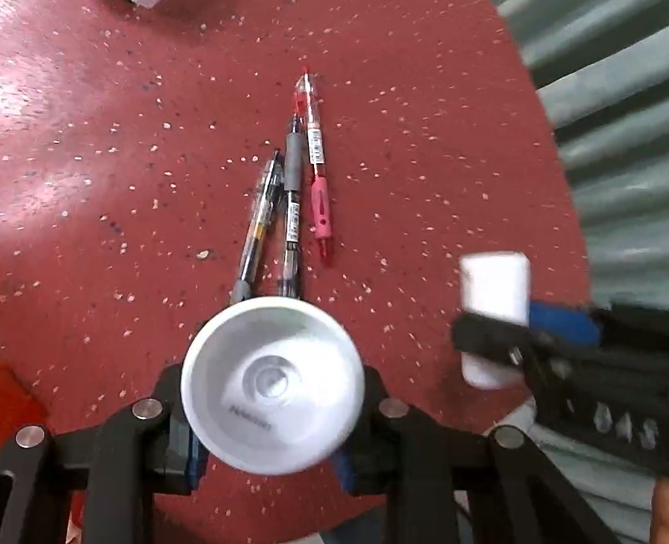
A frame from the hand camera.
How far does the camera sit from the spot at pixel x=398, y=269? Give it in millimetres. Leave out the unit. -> 307
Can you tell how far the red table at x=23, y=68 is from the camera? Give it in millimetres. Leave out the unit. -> 186
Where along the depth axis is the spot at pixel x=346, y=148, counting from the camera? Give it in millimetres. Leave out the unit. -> 292
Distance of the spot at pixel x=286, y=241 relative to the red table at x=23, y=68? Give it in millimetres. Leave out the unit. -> 235
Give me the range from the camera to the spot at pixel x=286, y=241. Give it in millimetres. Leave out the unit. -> 267
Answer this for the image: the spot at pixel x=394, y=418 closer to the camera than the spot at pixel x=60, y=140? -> Yes
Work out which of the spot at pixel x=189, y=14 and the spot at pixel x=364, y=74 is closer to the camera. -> spot at pixel x=189, y=14
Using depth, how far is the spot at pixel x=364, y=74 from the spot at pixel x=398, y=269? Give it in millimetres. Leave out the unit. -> 166
